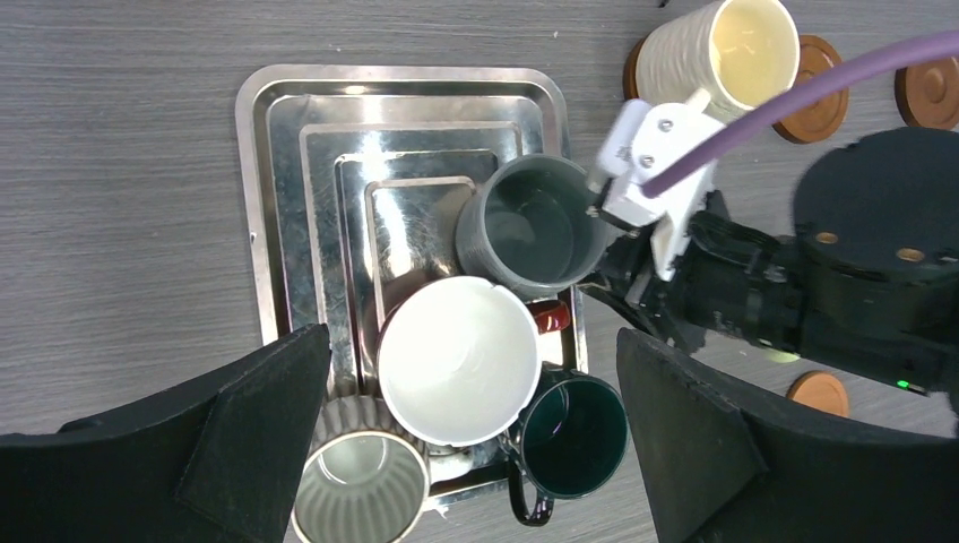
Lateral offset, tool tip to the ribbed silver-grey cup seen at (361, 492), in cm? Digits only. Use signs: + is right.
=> -8.5
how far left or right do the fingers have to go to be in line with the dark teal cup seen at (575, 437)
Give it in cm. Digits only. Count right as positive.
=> +8.2
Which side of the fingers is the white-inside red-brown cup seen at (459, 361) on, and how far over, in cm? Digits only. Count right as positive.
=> -1.1
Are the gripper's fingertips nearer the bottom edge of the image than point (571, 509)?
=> no
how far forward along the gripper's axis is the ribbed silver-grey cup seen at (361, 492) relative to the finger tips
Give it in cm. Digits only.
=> 2.6
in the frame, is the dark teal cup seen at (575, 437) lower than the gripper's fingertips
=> yes
